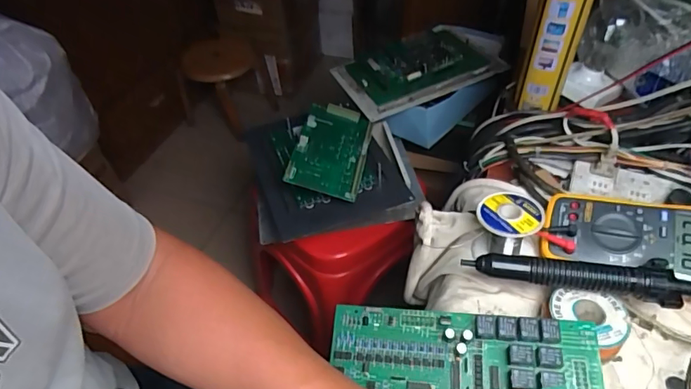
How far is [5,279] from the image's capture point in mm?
249

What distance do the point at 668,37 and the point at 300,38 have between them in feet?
4.257

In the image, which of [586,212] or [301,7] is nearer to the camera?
[586,212]

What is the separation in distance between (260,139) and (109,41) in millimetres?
881

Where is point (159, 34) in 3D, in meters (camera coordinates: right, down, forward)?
(-0.560, -0.482, 1.404)

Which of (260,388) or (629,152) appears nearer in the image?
(260,388)

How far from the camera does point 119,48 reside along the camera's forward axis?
1454mm

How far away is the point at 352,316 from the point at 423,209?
0.173 meters

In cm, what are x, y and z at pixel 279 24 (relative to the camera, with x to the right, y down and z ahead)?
(-23.3, -59.7, 164.6)

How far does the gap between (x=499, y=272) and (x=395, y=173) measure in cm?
37.8

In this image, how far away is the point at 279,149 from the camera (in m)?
0.852

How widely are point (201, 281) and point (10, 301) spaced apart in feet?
0.425

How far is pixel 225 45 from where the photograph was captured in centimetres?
161.3

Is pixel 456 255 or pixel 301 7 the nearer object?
pixel 456 255

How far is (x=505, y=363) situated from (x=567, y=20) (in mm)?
436

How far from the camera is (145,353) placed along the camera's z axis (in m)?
0.356

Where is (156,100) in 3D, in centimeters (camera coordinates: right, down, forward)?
(-65.1, -32.4, 161.5)

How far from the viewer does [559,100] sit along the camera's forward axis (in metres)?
0.711

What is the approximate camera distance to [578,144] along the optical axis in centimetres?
60.2

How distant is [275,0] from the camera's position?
1573mm

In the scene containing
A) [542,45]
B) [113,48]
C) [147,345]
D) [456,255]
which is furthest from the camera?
[113,48]

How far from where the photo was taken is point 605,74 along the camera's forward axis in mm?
709

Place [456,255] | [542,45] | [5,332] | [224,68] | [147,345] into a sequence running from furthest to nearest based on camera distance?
[224,68]
[542,45]
[456,255]
[147,345]
[5,332]
